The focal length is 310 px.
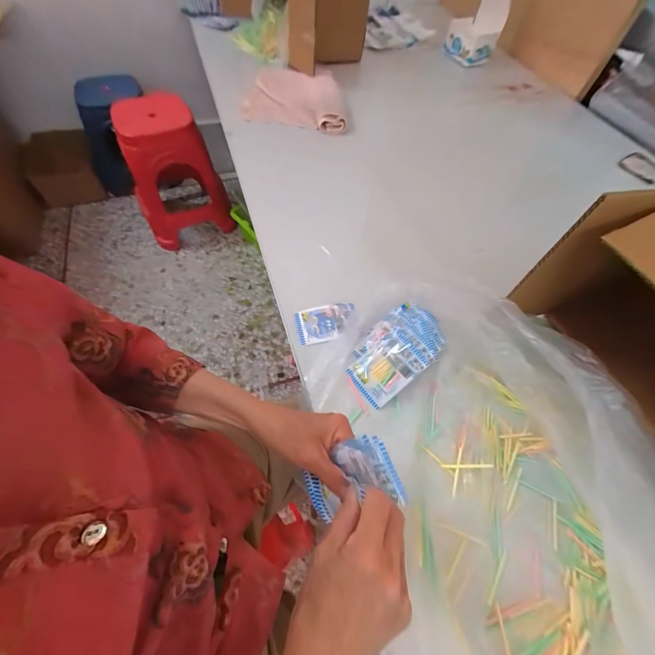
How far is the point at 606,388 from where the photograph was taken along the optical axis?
444 millimetres

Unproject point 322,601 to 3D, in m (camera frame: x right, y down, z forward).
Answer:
(-0.004, 0.184, 0.211)

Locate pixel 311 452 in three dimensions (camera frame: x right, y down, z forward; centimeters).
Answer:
(-1.7, 12.5, 31.2)

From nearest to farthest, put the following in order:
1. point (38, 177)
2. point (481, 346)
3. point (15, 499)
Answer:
point (15, 499) → point (481, 346) → point (38, 177)

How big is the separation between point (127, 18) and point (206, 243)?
855mm

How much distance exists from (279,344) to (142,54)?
1.28 metres

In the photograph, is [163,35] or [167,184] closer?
[163,35]

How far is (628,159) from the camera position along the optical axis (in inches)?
34.38

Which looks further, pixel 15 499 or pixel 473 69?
pixel 473 69

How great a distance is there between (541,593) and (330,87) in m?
1.08

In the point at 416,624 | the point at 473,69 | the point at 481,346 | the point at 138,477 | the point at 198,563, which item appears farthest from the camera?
the point at 473,69

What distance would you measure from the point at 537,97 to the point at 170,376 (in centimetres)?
122.0

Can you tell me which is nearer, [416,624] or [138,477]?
[138,477]

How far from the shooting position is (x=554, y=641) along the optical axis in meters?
0.35

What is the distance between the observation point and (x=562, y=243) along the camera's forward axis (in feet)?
1.24

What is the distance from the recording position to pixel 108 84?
1166 mm

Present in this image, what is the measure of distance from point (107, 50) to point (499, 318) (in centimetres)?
180.1

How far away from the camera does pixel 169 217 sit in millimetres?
1294

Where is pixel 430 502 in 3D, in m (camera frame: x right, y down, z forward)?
(0.133, 0.228, 0.408)

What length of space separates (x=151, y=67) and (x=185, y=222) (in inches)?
24.27

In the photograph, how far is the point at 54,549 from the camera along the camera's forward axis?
0.616 ft

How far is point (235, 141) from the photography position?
0.81m

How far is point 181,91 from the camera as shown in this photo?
1247 millimetres
